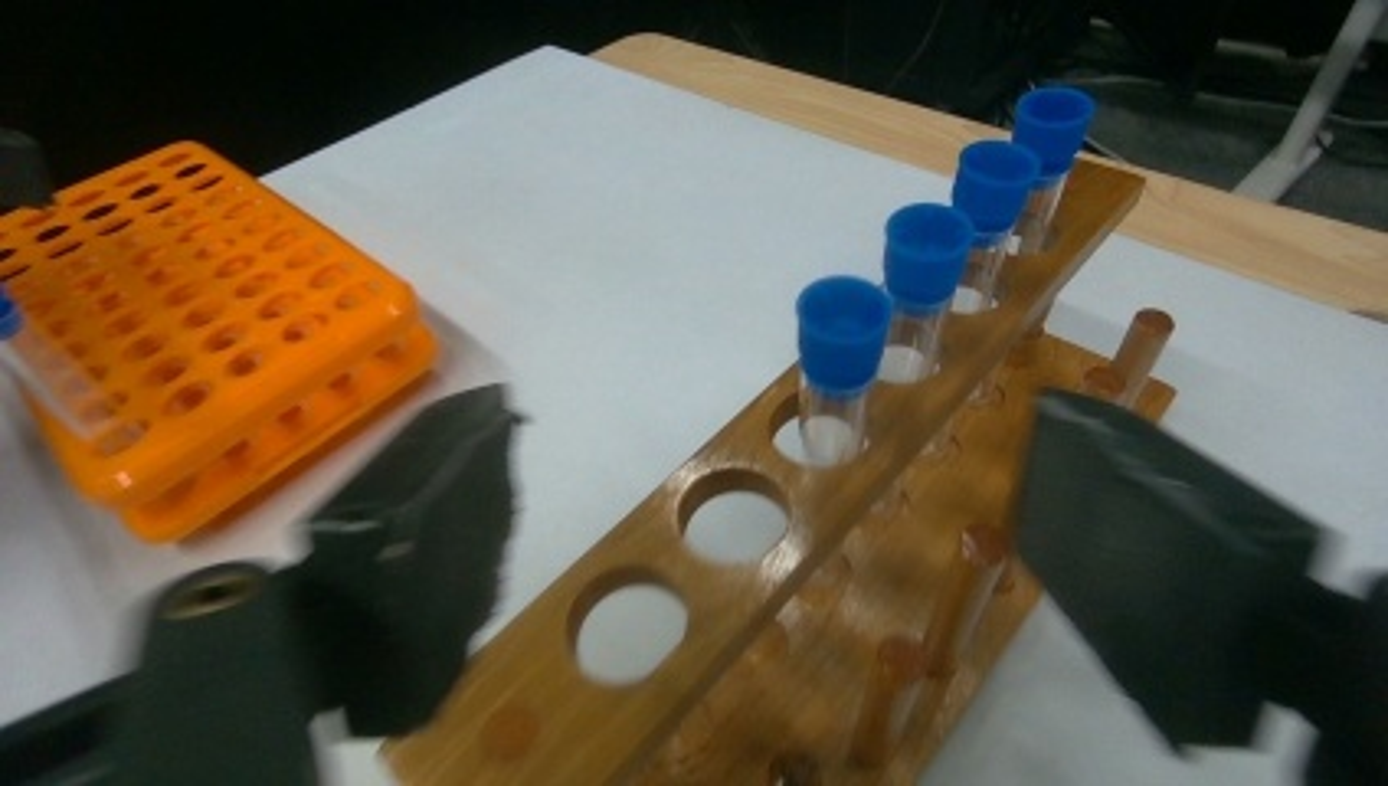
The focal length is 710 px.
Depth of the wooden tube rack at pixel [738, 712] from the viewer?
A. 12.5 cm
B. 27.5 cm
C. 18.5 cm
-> C
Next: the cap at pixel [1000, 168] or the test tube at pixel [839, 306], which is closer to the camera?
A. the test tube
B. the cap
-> A
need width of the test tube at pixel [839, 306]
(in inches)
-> 0.5 in
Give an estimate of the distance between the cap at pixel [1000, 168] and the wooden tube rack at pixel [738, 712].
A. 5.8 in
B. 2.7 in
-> A
